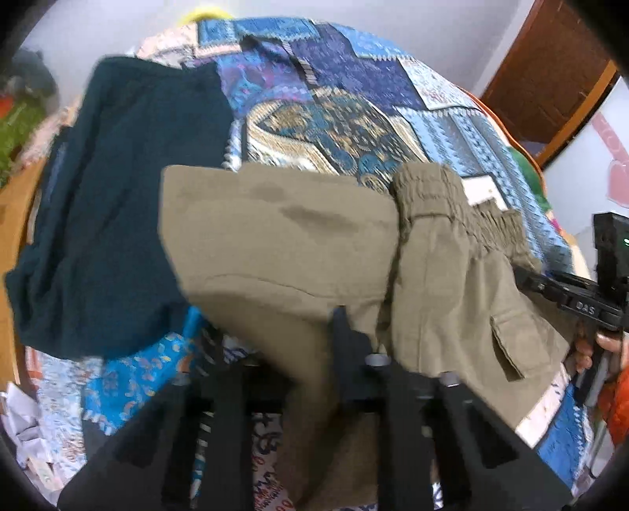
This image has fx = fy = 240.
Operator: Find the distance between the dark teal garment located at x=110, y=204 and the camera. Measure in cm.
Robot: 15.1cm, roughly.
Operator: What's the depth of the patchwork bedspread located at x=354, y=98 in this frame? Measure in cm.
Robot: 22.7cm, roughly.
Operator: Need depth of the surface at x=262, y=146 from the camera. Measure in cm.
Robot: 17.3cm, roughly.
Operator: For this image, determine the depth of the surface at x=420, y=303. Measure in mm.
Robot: I'd estimate 124mm.
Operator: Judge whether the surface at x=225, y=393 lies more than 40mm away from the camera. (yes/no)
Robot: Yes
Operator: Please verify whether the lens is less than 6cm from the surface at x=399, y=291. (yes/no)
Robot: No
